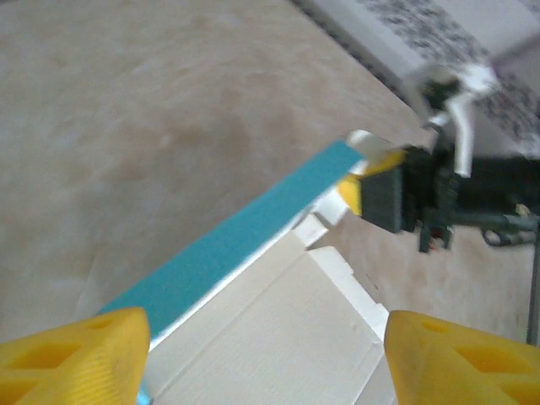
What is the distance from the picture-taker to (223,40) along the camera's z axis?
1.427ft

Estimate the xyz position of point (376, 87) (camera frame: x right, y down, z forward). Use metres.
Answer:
(0.180, -0.189, 0.531)

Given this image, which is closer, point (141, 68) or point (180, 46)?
point (141, 68)

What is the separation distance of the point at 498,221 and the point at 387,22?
0.449 m

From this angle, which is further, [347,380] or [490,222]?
[347,380]

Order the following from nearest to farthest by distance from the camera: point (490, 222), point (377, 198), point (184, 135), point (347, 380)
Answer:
point (490, 222), point (377, 198), point (347, 380), point (184, 135)

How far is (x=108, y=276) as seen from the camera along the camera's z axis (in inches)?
10.38

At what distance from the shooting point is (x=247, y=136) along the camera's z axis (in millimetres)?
382

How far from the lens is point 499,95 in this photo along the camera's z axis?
52.7cm

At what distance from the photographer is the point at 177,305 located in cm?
14.8

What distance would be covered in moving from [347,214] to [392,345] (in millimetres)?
309

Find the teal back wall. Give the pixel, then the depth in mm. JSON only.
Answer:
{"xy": [245, 245], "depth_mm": 173}

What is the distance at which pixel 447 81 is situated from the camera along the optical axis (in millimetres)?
216

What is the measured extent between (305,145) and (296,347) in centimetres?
23.2

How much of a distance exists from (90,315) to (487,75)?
12.69 inches

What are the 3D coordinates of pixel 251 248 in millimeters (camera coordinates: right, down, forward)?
(-7, 22, 172)

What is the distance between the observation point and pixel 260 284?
1.020 feet

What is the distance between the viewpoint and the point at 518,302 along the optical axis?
44.4cm
